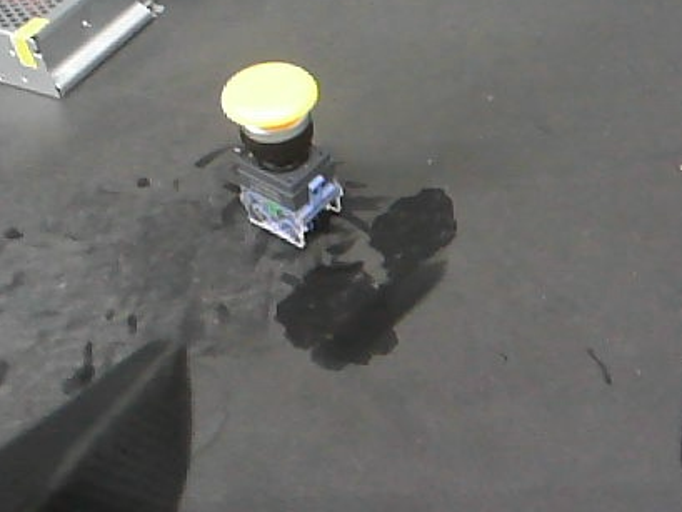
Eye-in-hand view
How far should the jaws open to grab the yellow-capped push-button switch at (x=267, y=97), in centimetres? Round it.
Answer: 4cm, roughly.
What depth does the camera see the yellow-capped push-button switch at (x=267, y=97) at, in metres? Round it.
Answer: 0.33m.
